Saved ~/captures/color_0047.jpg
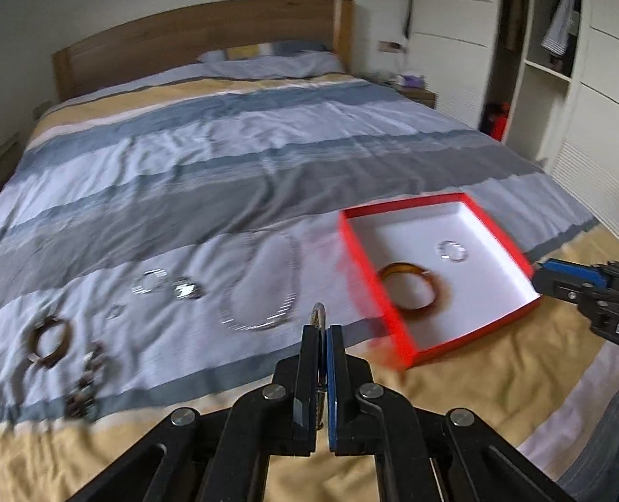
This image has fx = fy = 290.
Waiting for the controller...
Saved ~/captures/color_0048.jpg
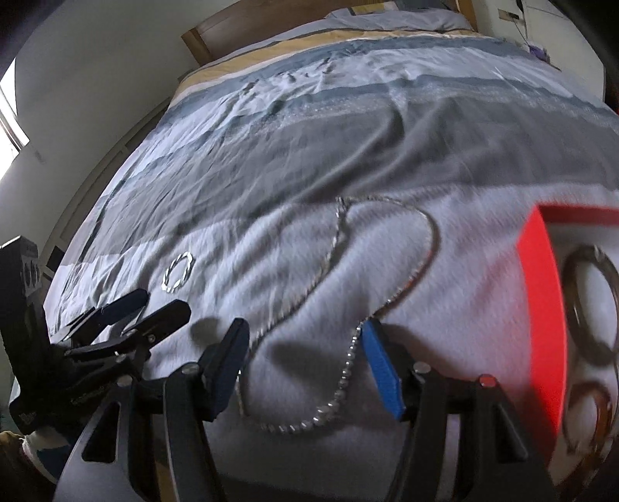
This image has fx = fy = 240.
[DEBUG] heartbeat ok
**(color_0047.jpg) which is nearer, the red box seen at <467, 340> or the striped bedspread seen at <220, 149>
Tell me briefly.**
The red box, it seems.

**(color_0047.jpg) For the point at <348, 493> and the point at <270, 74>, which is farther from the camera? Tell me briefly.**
It's the point at <270, 74>.

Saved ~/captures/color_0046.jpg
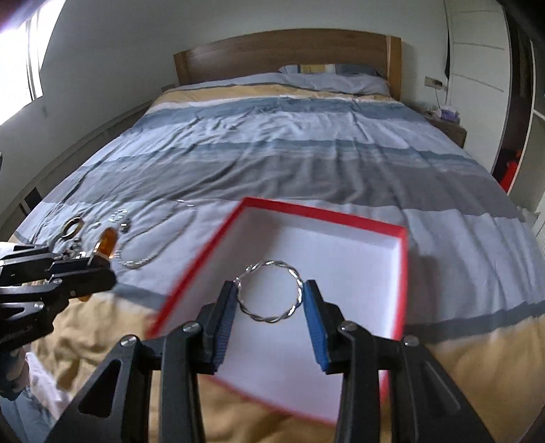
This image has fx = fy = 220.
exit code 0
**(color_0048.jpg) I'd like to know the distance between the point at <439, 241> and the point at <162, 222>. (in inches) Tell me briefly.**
That's roughly 11.0 in.

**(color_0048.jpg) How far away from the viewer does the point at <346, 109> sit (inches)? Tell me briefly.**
I'd estimate 9.6 in.

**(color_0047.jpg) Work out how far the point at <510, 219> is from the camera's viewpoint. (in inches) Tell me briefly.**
16.4 in.

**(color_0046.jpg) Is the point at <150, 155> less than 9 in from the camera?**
No.

